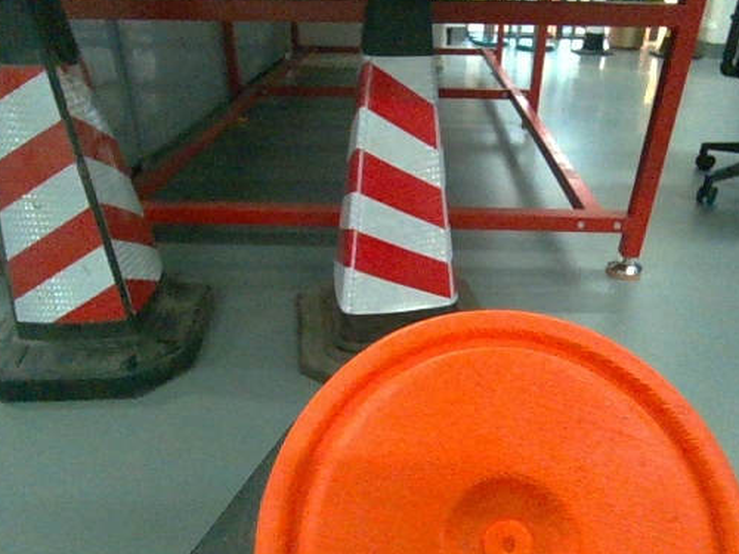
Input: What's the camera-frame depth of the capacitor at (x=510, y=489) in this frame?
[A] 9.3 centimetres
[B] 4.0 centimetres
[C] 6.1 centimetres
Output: [C]
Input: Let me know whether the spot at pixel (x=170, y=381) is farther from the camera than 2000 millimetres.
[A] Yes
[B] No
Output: [B]
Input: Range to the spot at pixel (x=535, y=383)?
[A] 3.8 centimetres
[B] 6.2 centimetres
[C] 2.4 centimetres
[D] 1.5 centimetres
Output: [B]
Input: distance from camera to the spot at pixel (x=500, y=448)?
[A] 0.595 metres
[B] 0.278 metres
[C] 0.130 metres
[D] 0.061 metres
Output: [D]
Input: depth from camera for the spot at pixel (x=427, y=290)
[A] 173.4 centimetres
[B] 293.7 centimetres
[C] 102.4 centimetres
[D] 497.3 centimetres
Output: [C]
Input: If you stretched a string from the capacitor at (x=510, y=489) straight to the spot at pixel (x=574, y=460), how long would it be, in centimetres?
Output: 0.7 centimetres
